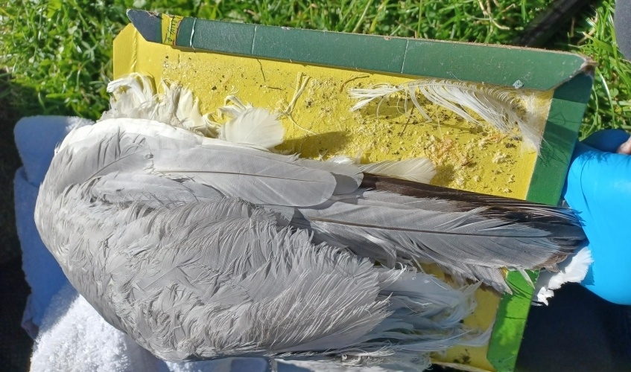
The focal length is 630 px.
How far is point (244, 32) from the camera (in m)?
0.402
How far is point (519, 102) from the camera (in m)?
0.368
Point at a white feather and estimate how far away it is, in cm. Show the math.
Pixel: (465, 100)
Edge pixels: (351, 89), (537, 116)
Size in the image = √((537 − 351)² + (116 − 89)²) = 188 px
Physical size ≈ 11.0 cm
Distance = focal length × physical size / size in the image = 630 × 11.0 / 188 = 36.9 cm
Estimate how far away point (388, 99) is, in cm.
38.9
